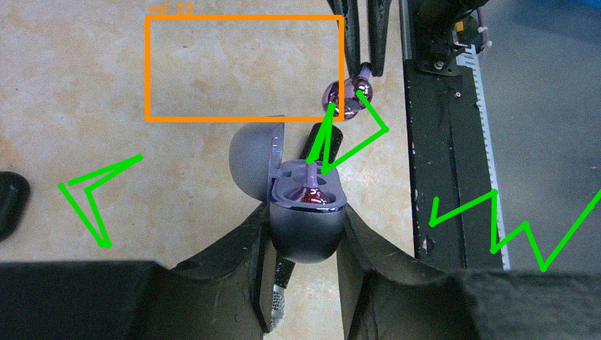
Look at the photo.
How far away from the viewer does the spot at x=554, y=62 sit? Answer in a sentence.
That's 53.1 centimetres.

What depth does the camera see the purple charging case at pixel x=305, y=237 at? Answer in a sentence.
I'd estimate 10.1 centimetres.

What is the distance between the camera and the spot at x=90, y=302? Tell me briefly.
Roughly 3.2 centimetres from the viewpoint.

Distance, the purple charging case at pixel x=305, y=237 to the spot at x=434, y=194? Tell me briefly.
About 34.2 centimetres.

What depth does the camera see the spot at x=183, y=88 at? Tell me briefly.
Roughly 36.6 centimetres.

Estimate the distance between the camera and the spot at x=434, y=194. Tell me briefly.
Around 39.8 centimetres.

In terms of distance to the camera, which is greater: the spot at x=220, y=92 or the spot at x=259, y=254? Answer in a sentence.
It's the spot at x=220, y=92.

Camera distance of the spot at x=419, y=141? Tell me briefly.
41.9 centimetres, roughly.

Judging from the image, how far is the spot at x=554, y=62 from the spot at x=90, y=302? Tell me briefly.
70.8 centimetres or so.

